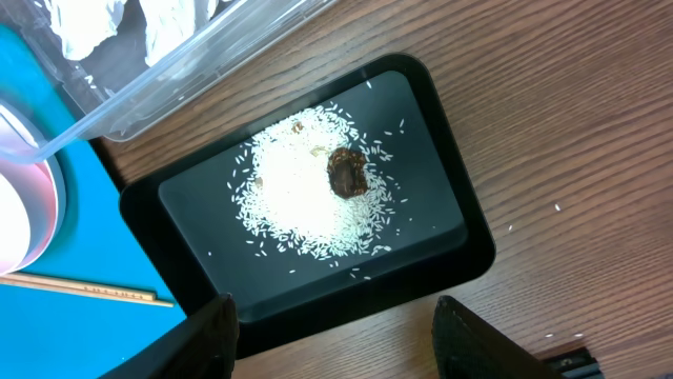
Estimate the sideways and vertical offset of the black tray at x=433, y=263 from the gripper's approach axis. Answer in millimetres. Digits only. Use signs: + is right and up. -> +90, -121
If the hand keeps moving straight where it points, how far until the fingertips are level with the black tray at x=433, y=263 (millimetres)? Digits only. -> 184
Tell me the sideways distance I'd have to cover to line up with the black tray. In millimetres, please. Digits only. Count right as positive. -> +90
